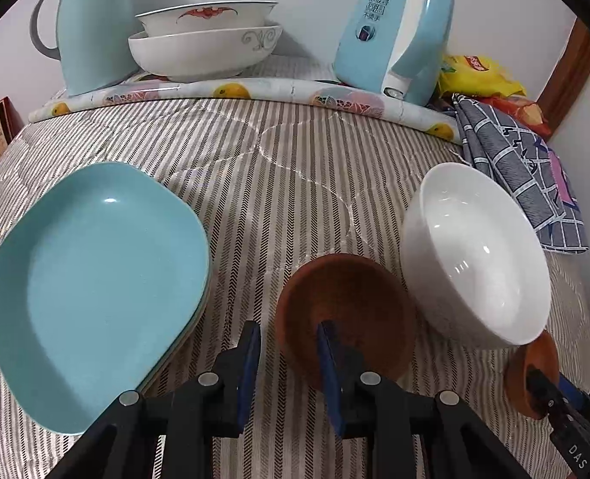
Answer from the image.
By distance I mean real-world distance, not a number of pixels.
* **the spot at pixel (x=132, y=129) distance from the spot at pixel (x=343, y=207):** 0.218 m.
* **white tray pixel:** Not visible.
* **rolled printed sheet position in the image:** (x=250, y=93)
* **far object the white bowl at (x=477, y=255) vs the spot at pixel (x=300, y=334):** The white bowl at (x=477, y=255).
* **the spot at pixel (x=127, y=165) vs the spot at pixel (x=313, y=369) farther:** The spot at pixel (x=127, y=165).
